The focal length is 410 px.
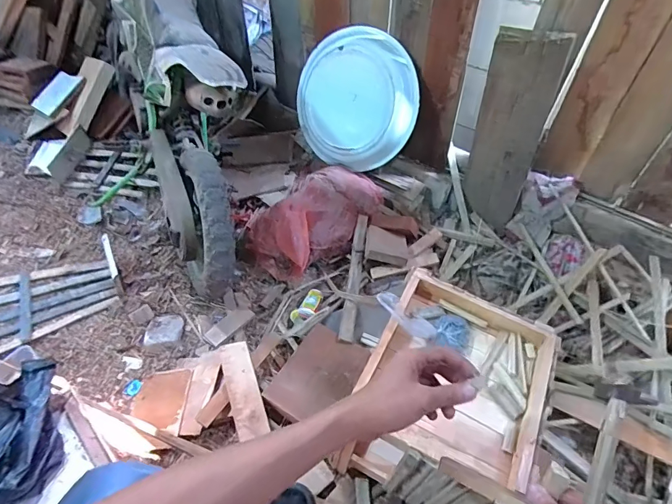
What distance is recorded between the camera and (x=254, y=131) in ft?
4.72

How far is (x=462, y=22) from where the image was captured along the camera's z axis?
937 millimetres

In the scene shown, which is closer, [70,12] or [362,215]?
[362,215]

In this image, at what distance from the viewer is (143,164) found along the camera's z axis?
1130 mm

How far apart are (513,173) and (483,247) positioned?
213 mm

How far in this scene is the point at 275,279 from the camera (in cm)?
108.1

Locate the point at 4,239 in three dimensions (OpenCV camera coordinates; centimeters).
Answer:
(-96.5, -3.7, 117.9)

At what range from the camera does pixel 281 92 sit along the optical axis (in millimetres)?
1412

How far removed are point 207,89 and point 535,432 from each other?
0.73 meters

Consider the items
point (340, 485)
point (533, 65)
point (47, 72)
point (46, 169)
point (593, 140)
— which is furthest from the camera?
point (47, 72)

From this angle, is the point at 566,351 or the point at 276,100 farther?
the point at 276,100

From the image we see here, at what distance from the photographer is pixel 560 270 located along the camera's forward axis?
1.02m

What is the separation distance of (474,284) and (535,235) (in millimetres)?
230

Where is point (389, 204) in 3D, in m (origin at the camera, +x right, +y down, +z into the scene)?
(0.161, -0.144, 1.223)

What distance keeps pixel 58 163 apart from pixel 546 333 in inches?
57.90

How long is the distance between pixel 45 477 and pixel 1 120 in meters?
1.45

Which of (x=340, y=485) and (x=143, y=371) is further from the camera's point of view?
(x=143, y=371)

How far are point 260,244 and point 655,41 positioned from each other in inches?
38.41

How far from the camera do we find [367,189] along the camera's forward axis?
1156 mm

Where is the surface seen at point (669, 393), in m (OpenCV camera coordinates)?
(0.651, 0.276, 0.792)

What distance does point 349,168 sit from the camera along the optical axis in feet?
3.97

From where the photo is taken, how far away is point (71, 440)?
579mm

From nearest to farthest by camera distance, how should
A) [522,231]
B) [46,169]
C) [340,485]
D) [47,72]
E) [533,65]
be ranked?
[340,485]
[533,65]
[522,231]
[46,169]
[47,72]
